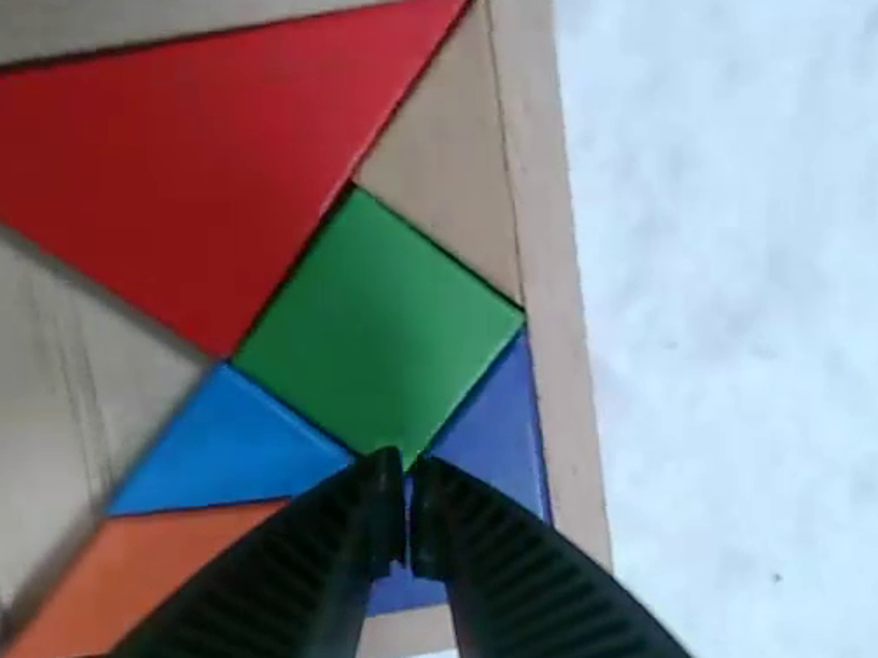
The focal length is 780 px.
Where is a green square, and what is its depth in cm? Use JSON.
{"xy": [379, 335], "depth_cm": 12.6}
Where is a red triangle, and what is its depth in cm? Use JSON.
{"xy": [177, 170], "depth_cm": 12.0}
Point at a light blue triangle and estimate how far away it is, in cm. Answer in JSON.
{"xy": [234, 445], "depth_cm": 12.9}
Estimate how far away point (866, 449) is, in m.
0.143
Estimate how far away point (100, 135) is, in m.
0.119
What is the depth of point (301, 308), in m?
0.125
